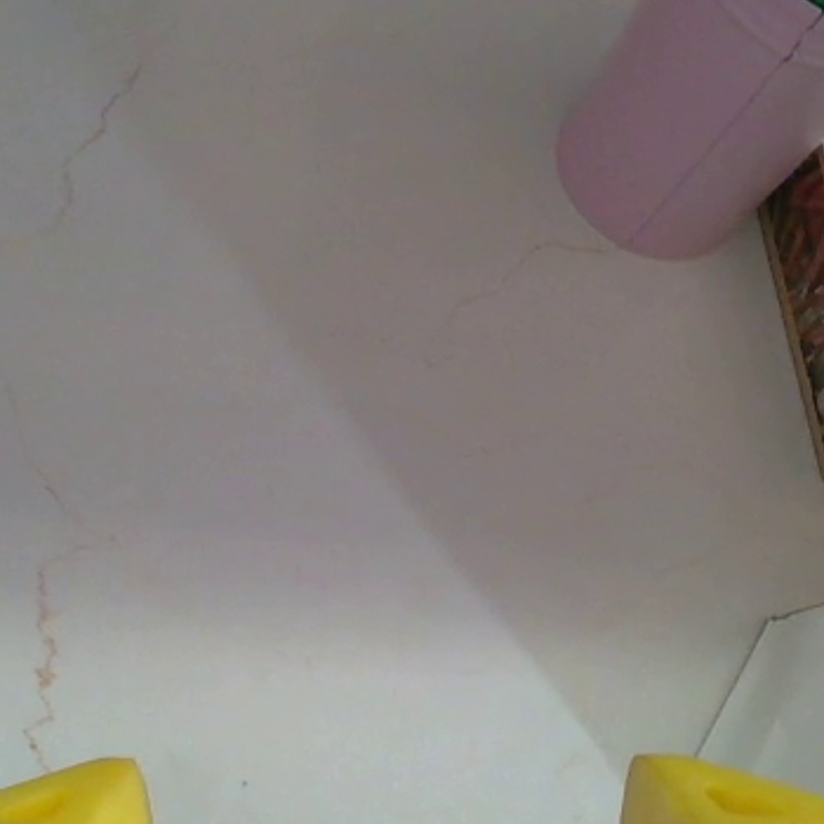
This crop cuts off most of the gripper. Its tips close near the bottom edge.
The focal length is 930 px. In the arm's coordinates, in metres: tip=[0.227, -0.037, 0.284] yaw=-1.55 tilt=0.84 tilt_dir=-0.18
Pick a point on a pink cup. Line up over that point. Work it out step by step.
Pink cup: pixel (728, 78)
Where the gripper would land: (228, 817)
Gap right in the image ≈ 0.174 m
Gap up in the image ≈ 0.265 m
Image right, in the arm's axes = (cos(yaw), sin(yaw)) = (cos(-1.55), sin(-1.55)) = (0.021, -1.000)
Image up, in the arm's axes = (-sin(yaw), cos(yaw)) = (1.000, 0.021)
Move = gap right · image right + gap up · image up = 0.174 · (0.021, -1.000) + 0.265 · (1.000, 0.021) = (0.269, -0.168) m
Target = tip + move = (0.227, -0.037) + (0.269, -0.168) = (0.496, -0.205) m
Length of the move = √(0.269² + (-0.168)²) = 0.317 m
Already lined up (within 0.02 m)? 0.317 ≥ 0.02, so no
